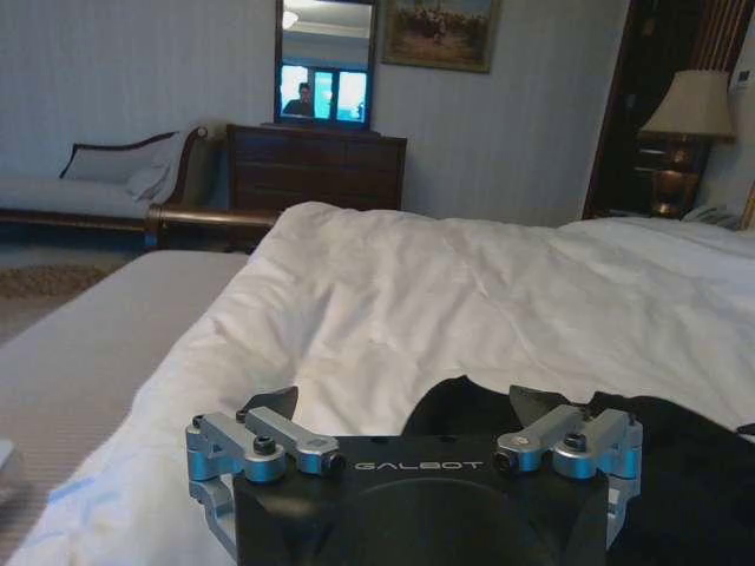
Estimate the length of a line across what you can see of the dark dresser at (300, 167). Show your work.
Actual span ~ 114.0 cm
Edges: (229, 167), (402, 167)
Span in pixels = 402 - 229 = 173 px
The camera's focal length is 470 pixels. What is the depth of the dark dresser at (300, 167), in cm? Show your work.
Distance from the camera = focal length * actual span / span in pixels = 470 * 114.0 / 173 = 309.7 cm
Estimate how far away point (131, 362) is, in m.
0.888
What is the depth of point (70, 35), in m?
3.150
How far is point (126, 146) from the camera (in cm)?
336.0
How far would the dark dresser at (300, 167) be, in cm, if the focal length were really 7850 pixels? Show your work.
Distance from the camera = focal length * actual span / span in pixels = 7850 * 114.0 / 173 = 5172.8 cm
